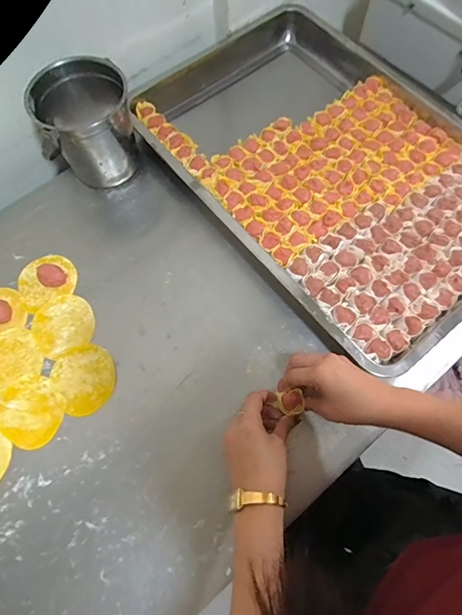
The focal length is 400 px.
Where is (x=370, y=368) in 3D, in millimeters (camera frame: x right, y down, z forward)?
(164, 71, 465)

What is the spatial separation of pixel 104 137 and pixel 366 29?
1.946ft

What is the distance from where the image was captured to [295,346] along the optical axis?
0.524m

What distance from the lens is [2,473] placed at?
47.2cm

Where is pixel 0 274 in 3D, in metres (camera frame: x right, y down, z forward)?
(-0.333, -0.048, 0.574)

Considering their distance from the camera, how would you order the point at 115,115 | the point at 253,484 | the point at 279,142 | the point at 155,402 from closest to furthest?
the point at 253,484, the point at 155,402, the point at 115,115, the point at 279,142

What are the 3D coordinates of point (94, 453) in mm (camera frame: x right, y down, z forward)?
(-164, 175, 478)

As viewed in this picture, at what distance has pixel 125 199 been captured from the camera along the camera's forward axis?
625mm

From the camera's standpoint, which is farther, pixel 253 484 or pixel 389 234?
pixel 389 234

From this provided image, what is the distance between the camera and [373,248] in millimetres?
540

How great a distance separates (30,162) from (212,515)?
1.981 feet

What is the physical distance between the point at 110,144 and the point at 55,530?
1.657 ft

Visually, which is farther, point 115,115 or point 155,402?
point 115,115

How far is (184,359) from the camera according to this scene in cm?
52.3

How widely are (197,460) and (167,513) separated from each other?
0.065 meters

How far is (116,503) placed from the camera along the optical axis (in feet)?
1.511

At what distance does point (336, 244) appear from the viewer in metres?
0.544

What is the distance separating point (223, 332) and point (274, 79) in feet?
1.730

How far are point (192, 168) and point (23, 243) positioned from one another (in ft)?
0.907

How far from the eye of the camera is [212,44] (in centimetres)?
69.2

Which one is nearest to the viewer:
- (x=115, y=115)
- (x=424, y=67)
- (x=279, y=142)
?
(x=115, y=115)

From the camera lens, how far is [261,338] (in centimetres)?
53.1

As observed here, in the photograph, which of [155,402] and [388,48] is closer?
[155,402]
